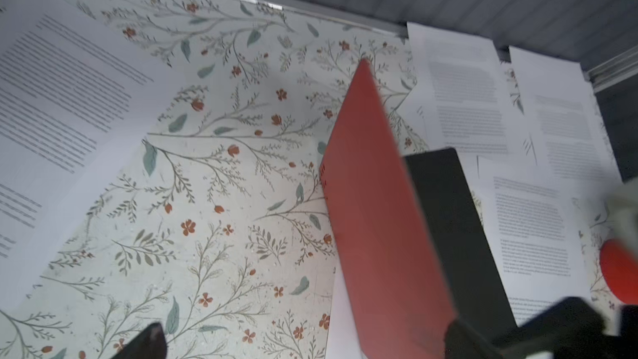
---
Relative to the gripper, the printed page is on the left.
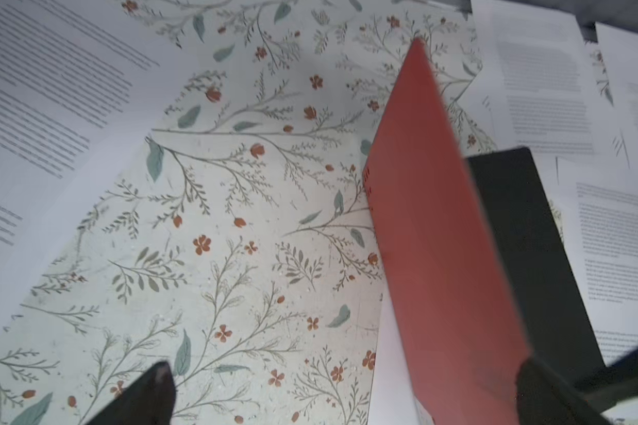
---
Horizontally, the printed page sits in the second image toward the left.
